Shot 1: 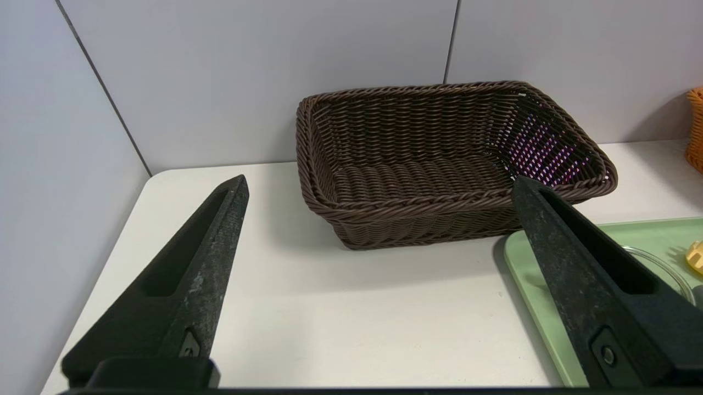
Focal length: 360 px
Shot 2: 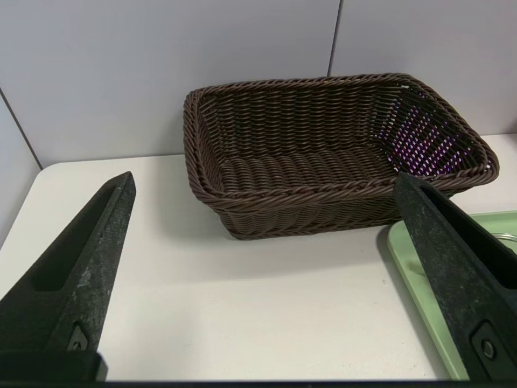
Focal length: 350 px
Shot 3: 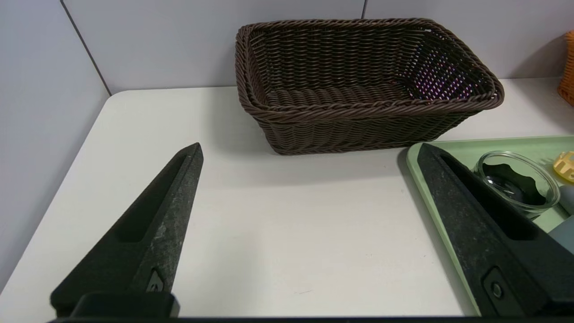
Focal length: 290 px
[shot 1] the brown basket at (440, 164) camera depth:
47.9 cm.
